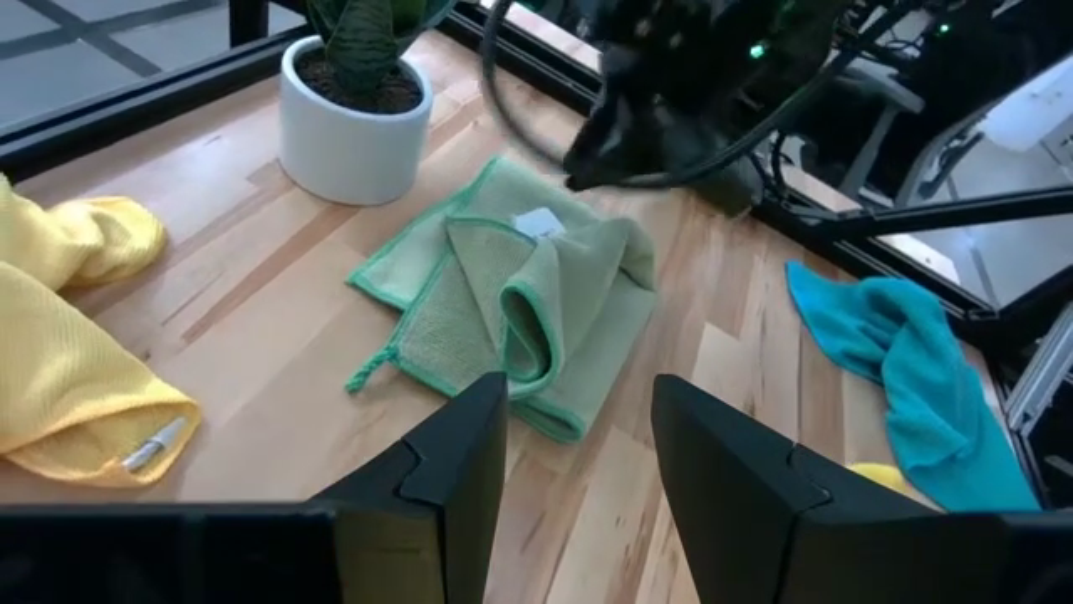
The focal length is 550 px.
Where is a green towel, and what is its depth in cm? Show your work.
Position in the image: (497, 262)
Opposite edges: (368, 262), (642, 326)
Span in pixels = √((642 − 368)² + (326 − 262)²) = 281 px
Actual span ≈ 20.2 cm
Distance from the camera = focal length × actual span ÷ span in pixels = 550 × 20.2 ÷ 281 = 39.5 cm
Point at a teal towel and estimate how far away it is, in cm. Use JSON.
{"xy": [877, 317], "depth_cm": 49.4}
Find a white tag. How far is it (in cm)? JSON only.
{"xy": [539, 223], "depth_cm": 40.2}
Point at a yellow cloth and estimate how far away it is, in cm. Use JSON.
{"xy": [88, 403], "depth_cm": 21.9}
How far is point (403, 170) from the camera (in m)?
0.382
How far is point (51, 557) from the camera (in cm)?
3.4
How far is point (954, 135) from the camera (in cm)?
138.7
